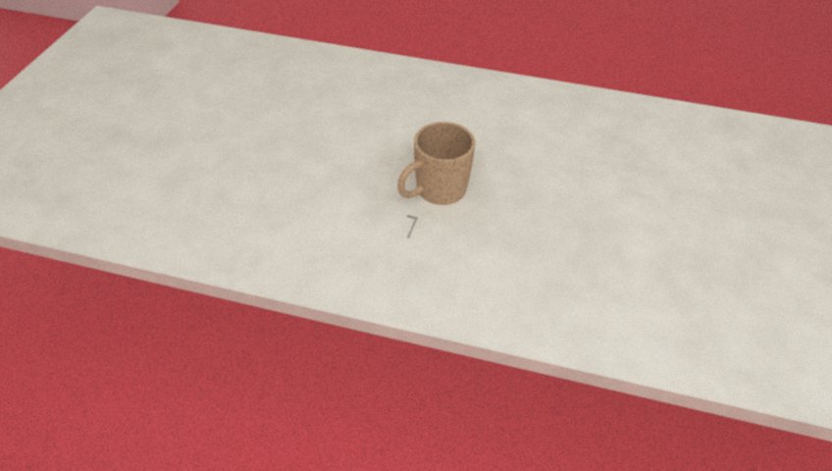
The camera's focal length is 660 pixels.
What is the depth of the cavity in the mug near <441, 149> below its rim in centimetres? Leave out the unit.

8

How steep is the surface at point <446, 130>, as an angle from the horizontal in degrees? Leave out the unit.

89

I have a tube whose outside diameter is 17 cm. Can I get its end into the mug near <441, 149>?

No.

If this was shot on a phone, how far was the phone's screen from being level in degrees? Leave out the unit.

42

